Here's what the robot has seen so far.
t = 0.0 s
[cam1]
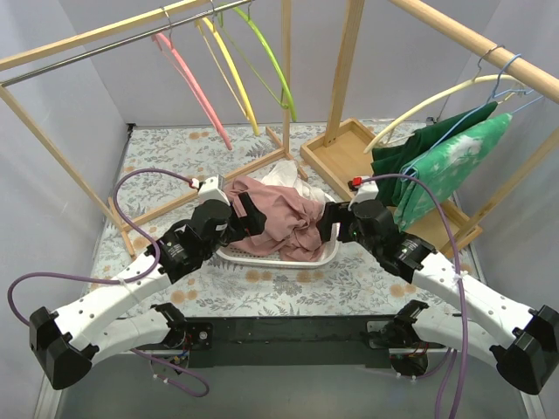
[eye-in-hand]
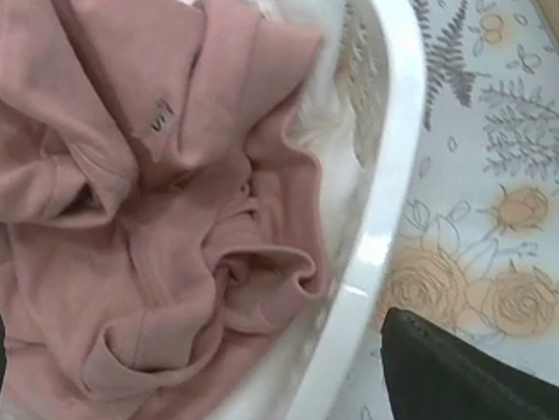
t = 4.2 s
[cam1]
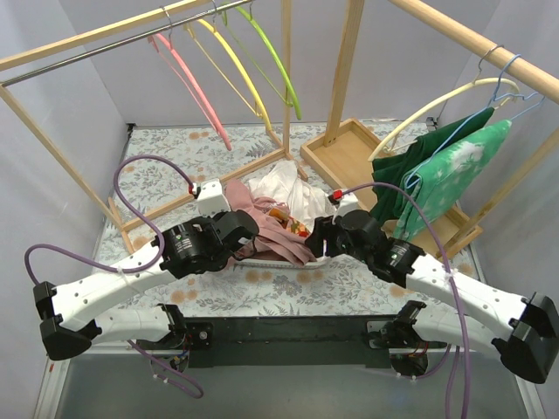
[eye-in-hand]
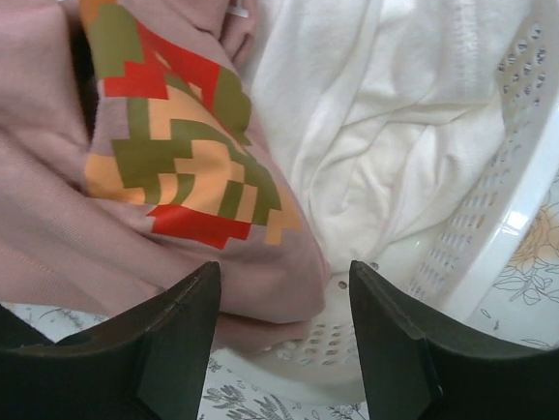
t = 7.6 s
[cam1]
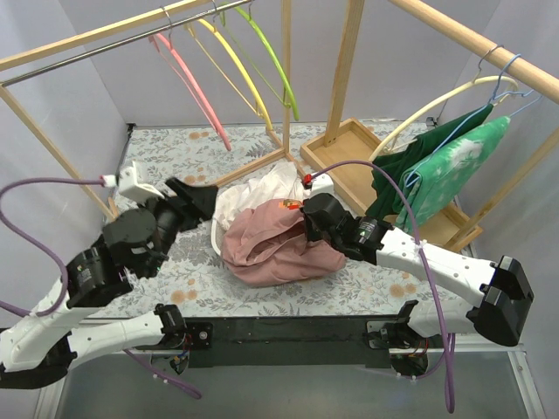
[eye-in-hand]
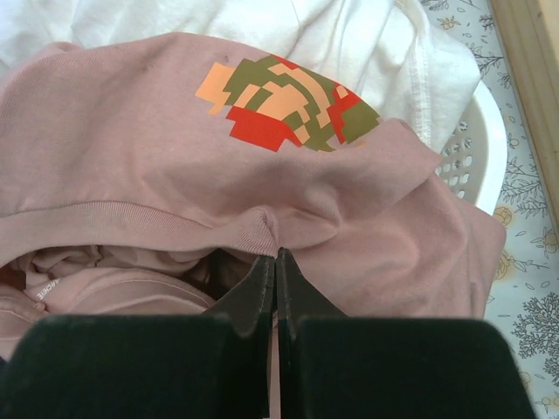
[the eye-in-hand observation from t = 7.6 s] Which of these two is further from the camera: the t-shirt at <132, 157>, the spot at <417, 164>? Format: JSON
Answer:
{"answer": "t-shirt at <132, 157>"}
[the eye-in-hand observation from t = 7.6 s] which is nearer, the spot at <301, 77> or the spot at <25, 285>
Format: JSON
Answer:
{"answer": "spot at <301, 77>"}
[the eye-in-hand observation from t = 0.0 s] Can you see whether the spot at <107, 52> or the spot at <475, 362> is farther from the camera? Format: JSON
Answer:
{"answer": "spot at <107, 52>"}
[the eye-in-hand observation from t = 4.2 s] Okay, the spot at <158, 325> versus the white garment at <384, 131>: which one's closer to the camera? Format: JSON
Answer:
{"answer": "spot at <158, 325>"}
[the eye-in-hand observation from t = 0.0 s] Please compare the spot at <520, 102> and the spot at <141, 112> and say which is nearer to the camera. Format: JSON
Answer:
{"answer": "spot at <141, 112>"}
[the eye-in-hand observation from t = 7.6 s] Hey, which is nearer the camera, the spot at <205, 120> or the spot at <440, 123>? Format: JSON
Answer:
{"answer": "spot at <205, 120>"}
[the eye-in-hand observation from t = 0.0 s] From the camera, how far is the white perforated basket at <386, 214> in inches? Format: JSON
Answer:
{"answer_in": 8.4}
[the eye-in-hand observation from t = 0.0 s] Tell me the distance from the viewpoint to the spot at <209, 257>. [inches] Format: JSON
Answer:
{"answer_in": 9.4}
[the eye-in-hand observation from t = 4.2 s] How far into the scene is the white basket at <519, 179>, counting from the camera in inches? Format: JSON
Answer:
{"answer_in": 6.1}
